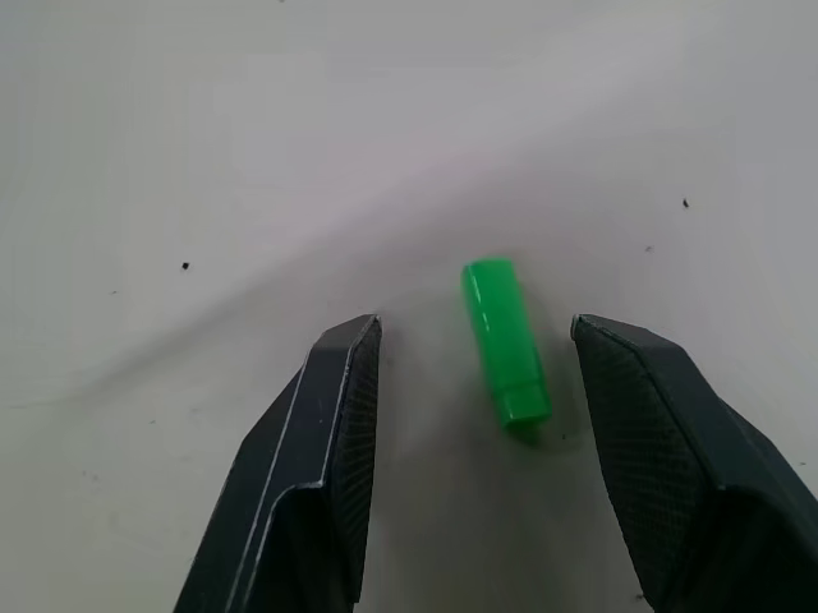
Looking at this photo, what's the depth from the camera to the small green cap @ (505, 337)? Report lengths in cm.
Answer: 9.7 cm
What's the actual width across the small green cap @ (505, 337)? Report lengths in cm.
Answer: 1.0 cm
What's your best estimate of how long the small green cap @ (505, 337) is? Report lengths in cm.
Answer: 3.4 cm
